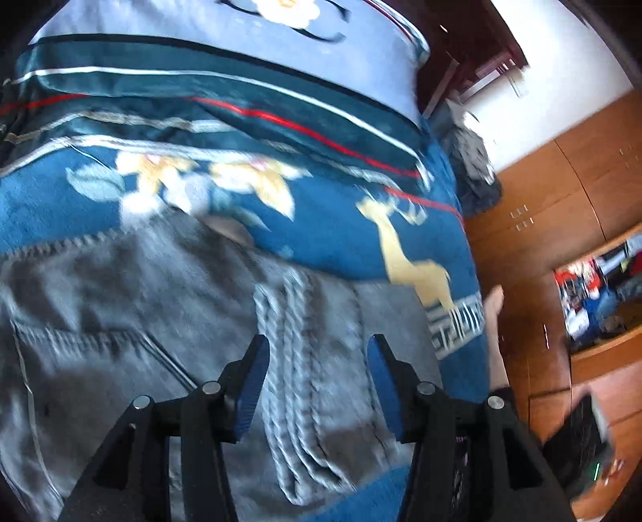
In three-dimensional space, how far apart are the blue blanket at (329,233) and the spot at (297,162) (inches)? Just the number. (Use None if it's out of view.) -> 3.4
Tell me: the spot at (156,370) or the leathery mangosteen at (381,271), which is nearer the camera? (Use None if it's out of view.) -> None
